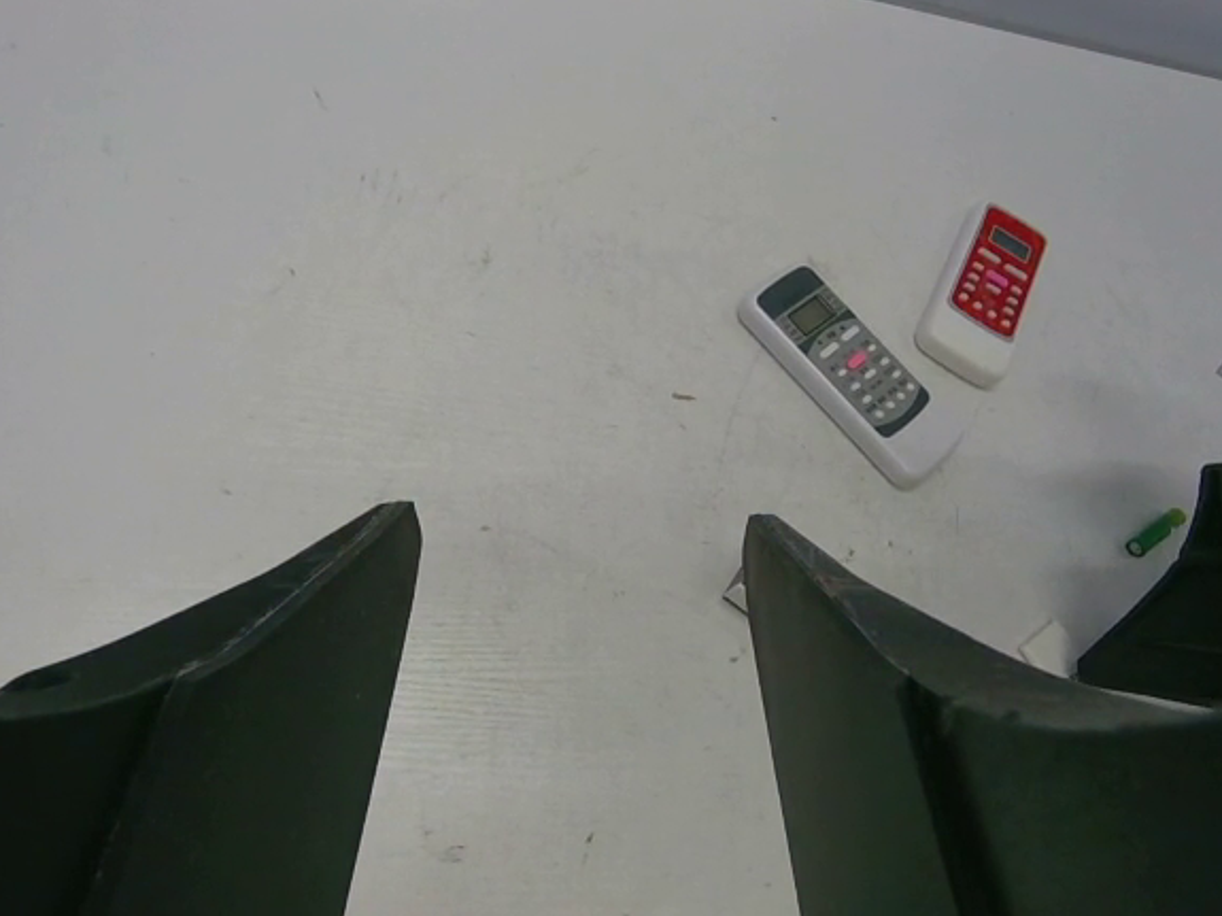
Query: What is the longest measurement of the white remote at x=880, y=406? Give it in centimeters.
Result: Best guess, 12.8 centimeters.
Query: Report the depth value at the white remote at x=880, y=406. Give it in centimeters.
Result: Around 43.2 centimeters.
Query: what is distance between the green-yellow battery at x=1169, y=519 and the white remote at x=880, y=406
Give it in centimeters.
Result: It's about 18.3 centimeters.
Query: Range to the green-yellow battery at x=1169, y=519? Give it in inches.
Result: Maybe 18.1 inches.
